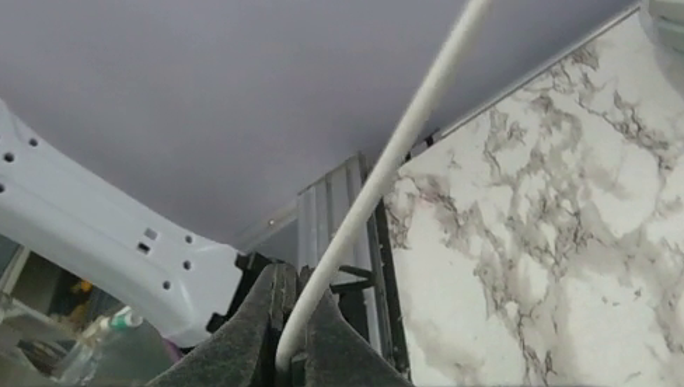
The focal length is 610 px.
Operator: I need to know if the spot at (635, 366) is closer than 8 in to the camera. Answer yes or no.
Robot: no
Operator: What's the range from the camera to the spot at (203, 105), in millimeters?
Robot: 648 mm from the camera.
